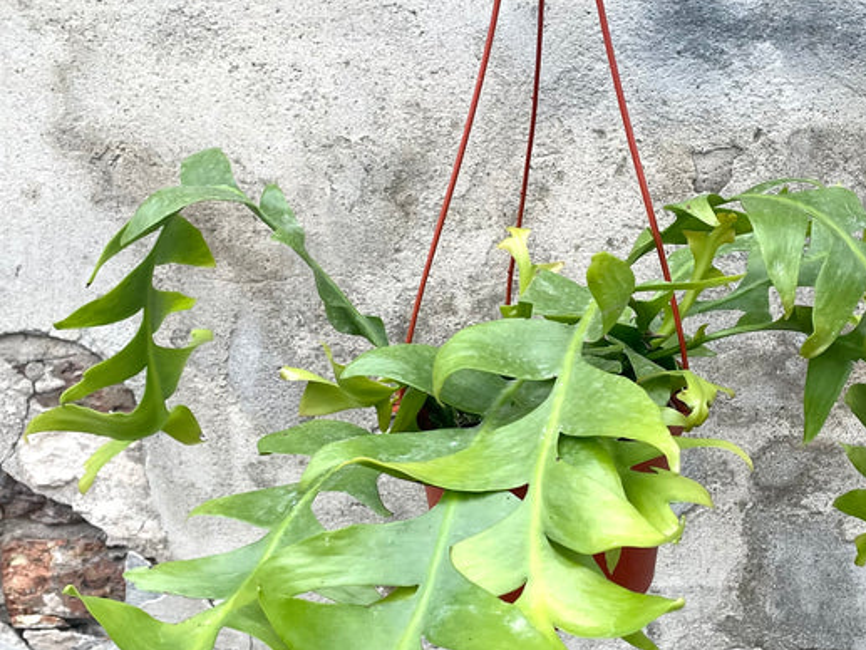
the terracotta colored pot depth (centimeters): 89
point-to-point distance the spot at 836,540–the terracotta colored pot near 628,558 (centimeters): 35
depth at the spot at 762,129 (centimeters): 116
the spot at 836,540 distance from lens (centimeters): 120
